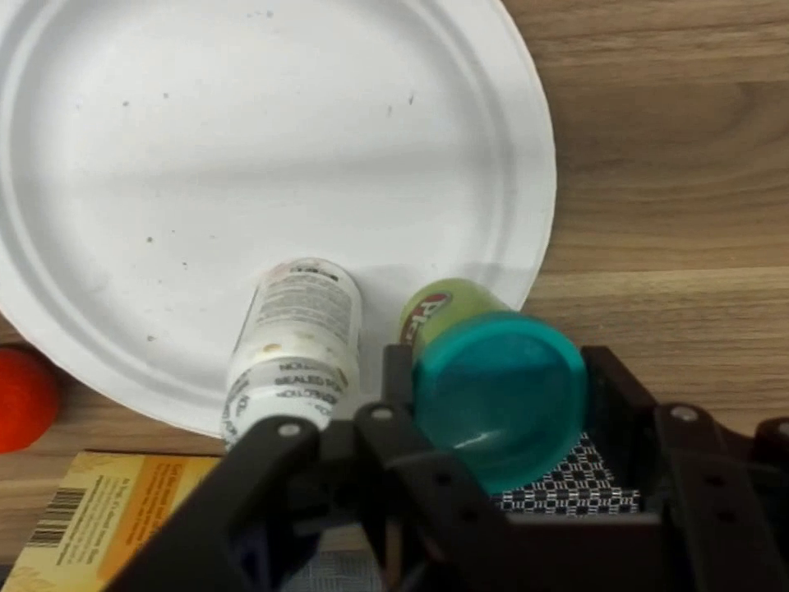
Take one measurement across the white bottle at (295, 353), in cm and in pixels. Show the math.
Real size: about 4.0 cm
Endpoints: (234, 351), (358, 356)
Size in the image = sqrt((358 - 234)^2 + (356 - 351)^2) = 124 px
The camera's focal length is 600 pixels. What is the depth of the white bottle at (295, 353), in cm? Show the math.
Depth = focal length * real size / size in the image = 600 * 4.0 / 124 = 19.4 cm
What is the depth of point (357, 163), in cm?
23.1
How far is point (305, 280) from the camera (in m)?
0.227
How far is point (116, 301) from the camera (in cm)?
24.4
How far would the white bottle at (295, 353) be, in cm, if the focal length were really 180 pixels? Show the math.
Depth = focal length * real size / size in the image = 180 * 4.0 / 124 = 5.8 cm
